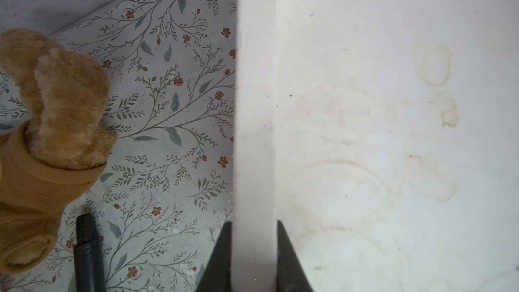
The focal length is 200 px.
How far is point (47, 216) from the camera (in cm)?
24.6
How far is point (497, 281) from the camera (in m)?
0.103
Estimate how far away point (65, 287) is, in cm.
30.9
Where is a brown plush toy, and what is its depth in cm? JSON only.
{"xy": [47, 160], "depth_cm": 24.3}
